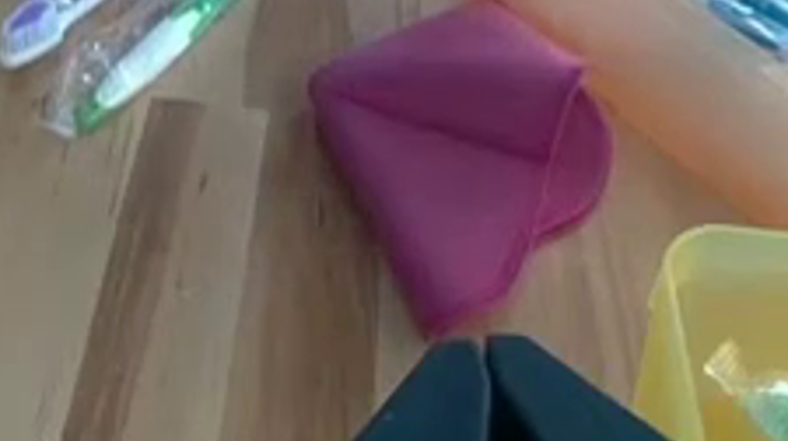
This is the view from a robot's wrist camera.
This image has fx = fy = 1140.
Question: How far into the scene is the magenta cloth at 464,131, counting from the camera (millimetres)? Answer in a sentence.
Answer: In camera coordinates, the magenta cloth at 464,131 has a depth of 406 mm.

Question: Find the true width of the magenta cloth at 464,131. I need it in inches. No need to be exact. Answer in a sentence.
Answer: The physical width of the magenta cloth at 464,131 comes out to 3 in.

